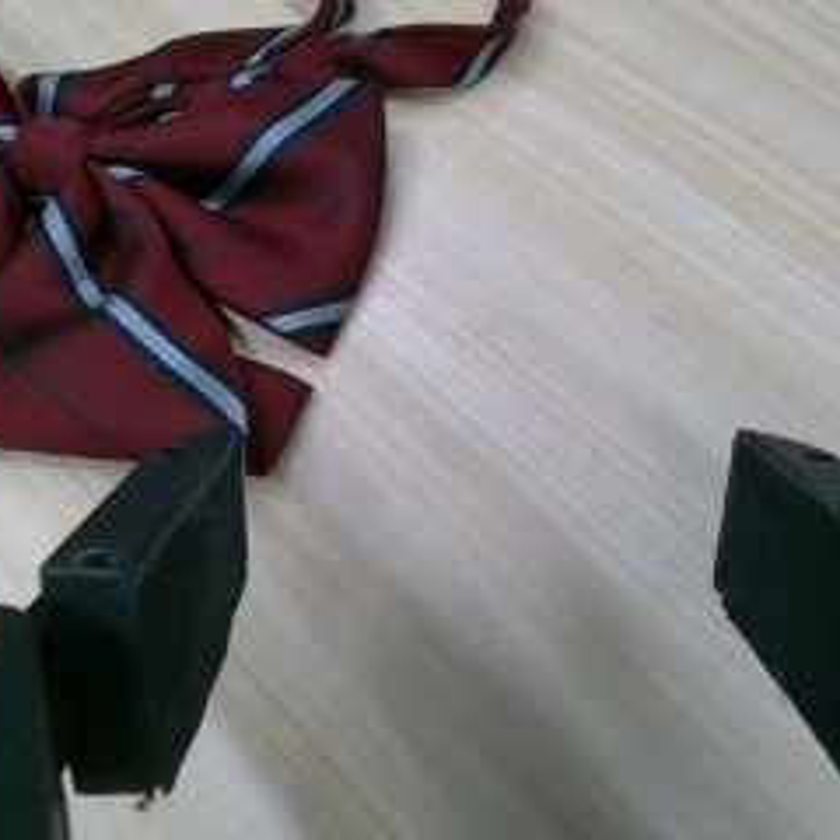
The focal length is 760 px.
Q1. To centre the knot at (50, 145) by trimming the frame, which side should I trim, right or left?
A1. Right

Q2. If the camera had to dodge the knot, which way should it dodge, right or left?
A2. Right

